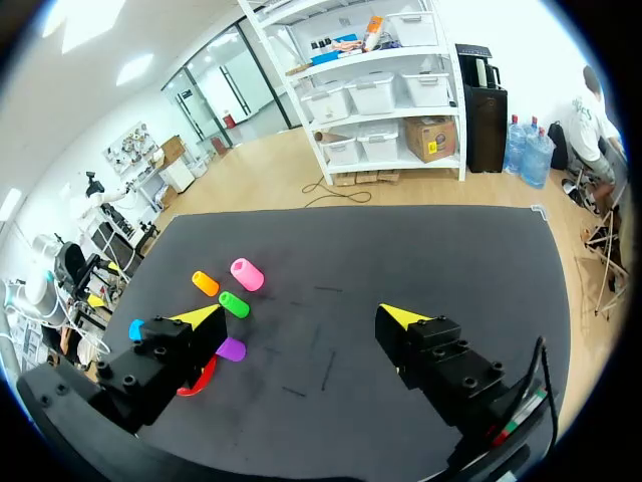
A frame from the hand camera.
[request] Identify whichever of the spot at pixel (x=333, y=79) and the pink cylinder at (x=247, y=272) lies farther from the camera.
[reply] The spot at pixel (x=333, y=79)
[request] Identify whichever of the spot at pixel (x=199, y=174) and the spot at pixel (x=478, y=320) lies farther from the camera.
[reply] The spot at pixel (x=199, y=174)
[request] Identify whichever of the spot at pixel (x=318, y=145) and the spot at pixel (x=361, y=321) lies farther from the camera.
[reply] The spot at pixel (x=318, y=145)
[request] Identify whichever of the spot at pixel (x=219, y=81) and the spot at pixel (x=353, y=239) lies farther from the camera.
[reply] The spot at pixel (x=219, y=81)
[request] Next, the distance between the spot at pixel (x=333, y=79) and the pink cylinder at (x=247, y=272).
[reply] 169.0 cm
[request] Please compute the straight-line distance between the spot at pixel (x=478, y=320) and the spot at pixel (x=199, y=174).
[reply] 441.4 cm
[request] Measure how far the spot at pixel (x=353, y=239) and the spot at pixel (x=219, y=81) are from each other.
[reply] 421.8 cm
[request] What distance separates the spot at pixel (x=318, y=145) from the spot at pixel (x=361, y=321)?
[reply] 146.4 cm
